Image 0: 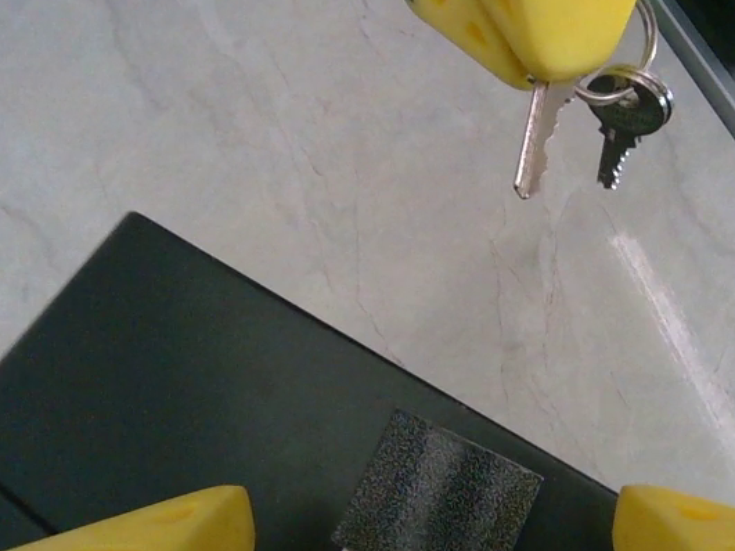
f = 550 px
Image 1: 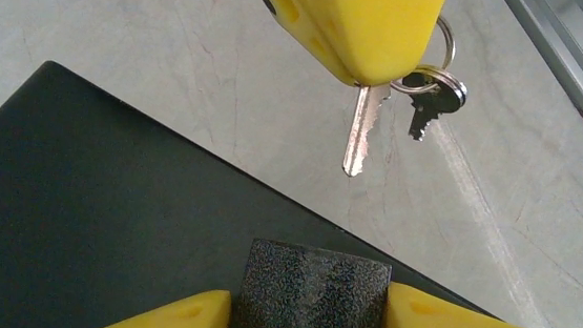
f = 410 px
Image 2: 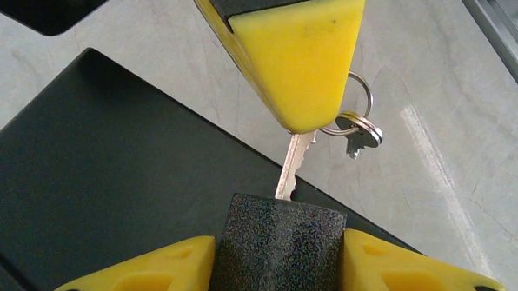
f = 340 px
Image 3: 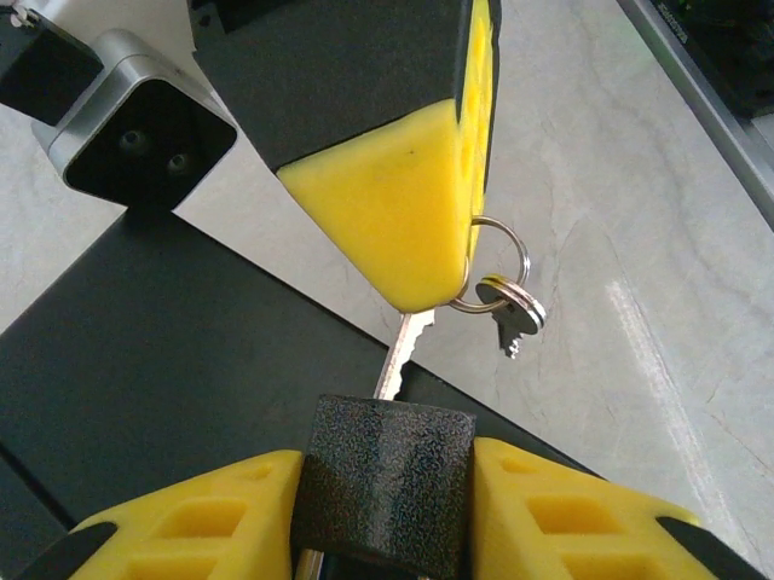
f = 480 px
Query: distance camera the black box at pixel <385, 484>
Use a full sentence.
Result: The black box at pixel <385, 484> is at a depth of 84 millimeters.
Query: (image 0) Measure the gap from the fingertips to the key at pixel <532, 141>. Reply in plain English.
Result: Straight-line range from the fingertips to the key at pixel <532, 141>: 65 millimeters.
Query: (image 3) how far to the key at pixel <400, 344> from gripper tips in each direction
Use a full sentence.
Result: The arm brings its fingertips to the key at pixel <400, 344> by translating the gripper 4 millimeters to the right, 19 millimeters up and 16 millimeters forward.
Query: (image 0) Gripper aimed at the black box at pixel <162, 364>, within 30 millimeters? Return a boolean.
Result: False
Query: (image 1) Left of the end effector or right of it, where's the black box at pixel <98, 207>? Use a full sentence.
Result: With the gripper as reference, the black box at pixel <98, 207> sits to the left.
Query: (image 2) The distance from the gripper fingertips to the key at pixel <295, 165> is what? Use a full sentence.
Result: From the end effector fingertips to the key at pixel <295, 165> it is 25 millimeters.
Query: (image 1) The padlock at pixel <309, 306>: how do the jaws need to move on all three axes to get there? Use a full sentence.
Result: To touch the padlock at pixel <309, 306>, the robot must shift its gripper 1 millimeter to the right, 10 millimeters up and 8 millimeters back.
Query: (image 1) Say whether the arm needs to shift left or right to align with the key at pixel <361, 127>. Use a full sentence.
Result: To grasp the key at pixel <361, 127>, the jaws have to slide right.
